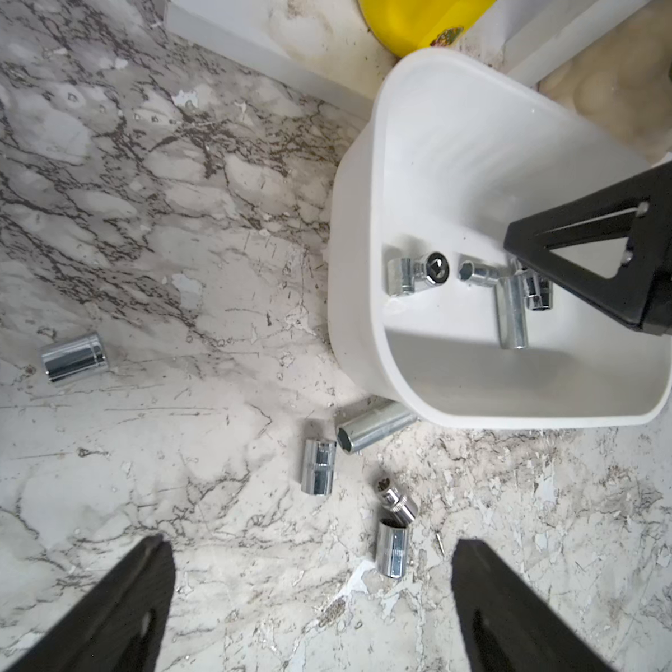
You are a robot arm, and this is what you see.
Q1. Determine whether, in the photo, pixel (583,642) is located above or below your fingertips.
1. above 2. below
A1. 2

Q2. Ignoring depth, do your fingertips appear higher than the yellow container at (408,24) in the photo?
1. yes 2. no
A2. 2

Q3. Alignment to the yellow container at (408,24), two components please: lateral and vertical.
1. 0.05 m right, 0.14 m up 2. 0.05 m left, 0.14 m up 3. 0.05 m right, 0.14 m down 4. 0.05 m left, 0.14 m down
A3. 1

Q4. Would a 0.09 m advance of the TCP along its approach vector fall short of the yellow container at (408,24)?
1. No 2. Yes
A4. 2

